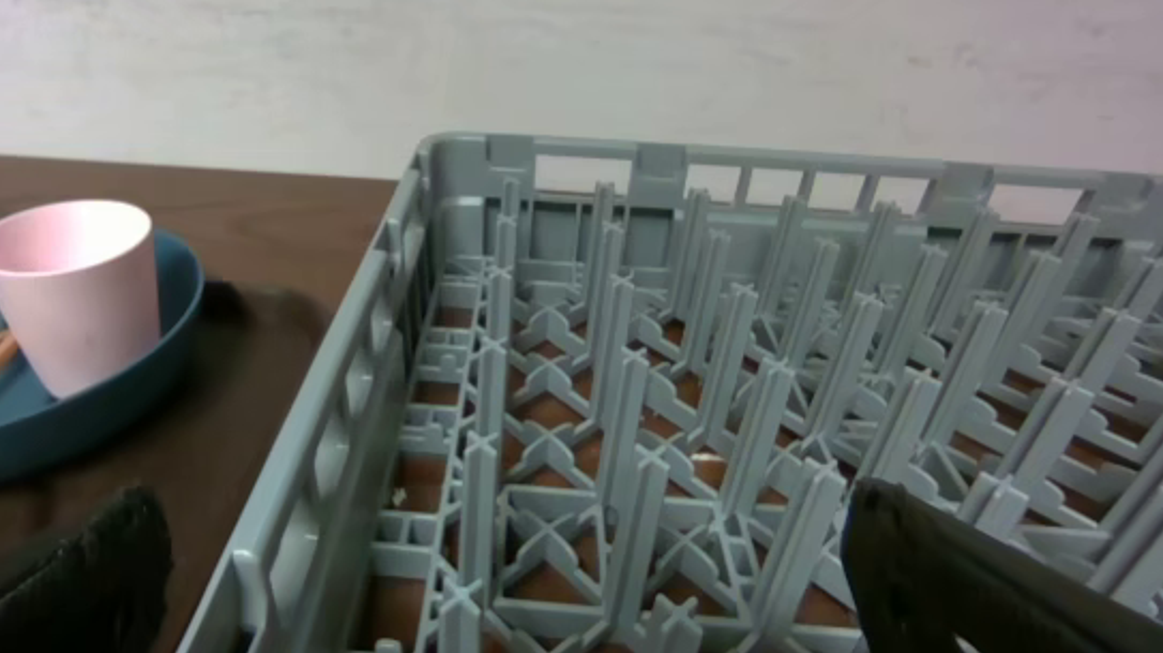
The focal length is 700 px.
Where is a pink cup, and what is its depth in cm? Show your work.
Position in the image: (76, 317)
Opposite edges: (9, 323), (152, 246)
Size in the image = √((152 - 9)² + (323 - 246)²) = 162 px
Actual size ≈ 7.0 cm
Depth = focal length · actual size / size in the image = 700 · 7.0 / 162 = 30.2 cm
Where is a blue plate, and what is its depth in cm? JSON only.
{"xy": [18, 431], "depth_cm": 27.9}
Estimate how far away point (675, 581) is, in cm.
26.8
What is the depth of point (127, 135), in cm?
62.9
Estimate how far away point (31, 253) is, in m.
0.336
